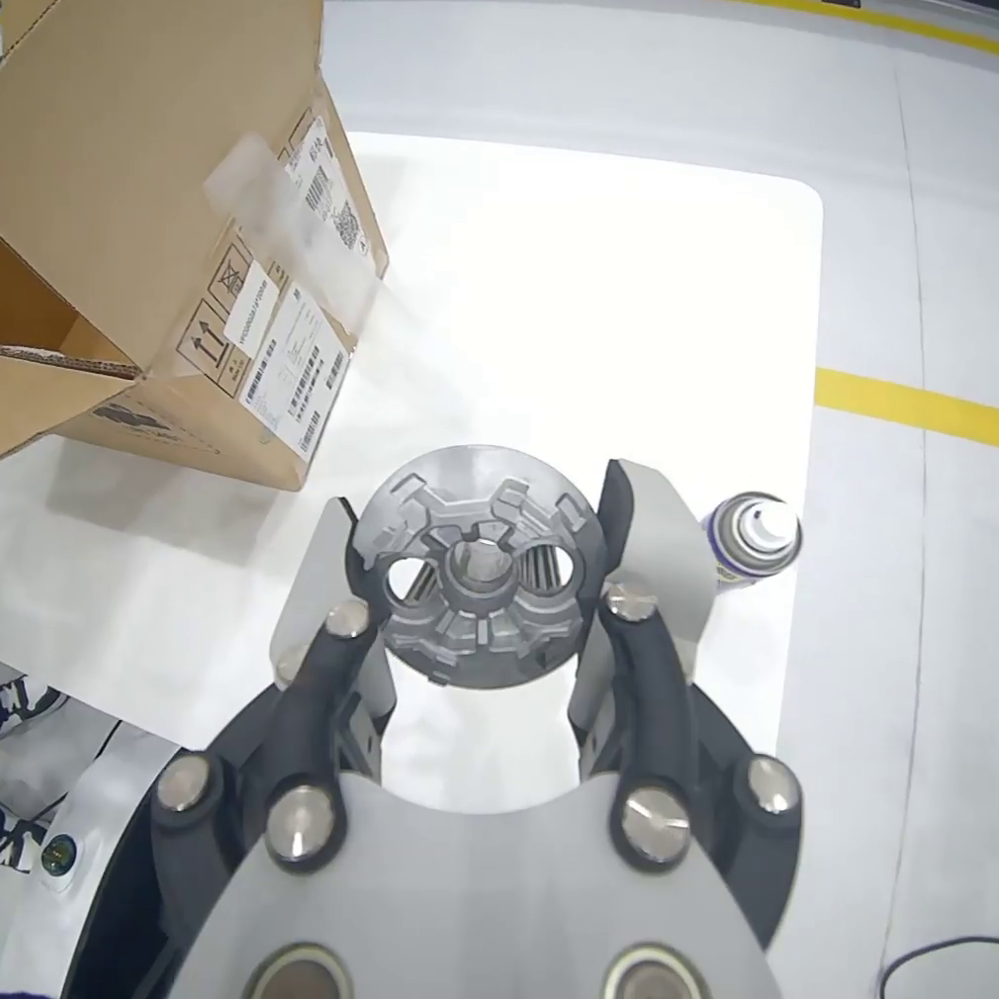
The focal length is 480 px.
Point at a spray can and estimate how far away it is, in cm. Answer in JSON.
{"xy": [751, 538], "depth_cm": 23.2}
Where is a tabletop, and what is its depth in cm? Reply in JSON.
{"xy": [574, 301], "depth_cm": 39.5}
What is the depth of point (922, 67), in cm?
133.0
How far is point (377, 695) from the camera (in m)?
0.088
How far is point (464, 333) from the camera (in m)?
0.396
